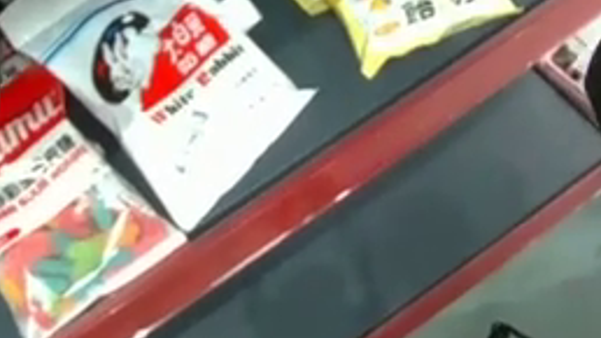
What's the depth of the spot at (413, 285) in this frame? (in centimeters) 92.9 centimetres
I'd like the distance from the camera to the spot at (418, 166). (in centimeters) 98.5 centimetres
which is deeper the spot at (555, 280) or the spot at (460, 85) the spot at (555, 280)
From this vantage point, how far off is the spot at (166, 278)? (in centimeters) 53.4 centimetres
